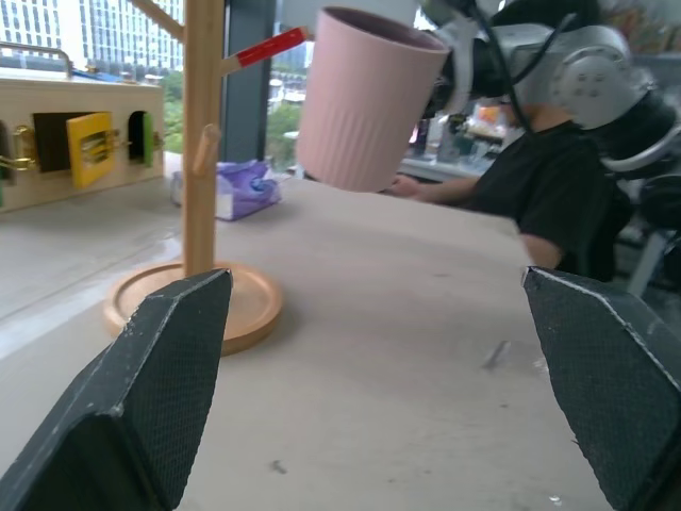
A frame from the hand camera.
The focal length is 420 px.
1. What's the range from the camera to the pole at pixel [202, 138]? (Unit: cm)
Close to 26.1 centimetres.
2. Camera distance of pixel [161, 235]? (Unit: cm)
Estimated at 45.5 centimetres.
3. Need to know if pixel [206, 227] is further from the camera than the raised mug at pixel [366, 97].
yes
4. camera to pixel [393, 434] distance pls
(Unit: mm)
Maybe 232 millimetres.
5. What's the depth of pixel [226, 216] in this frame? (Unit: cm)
Looks like 52.6 centimetres.
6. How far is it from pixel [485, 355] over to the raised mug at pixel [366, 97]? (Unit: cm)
Estimated: 20.6 centimetres.
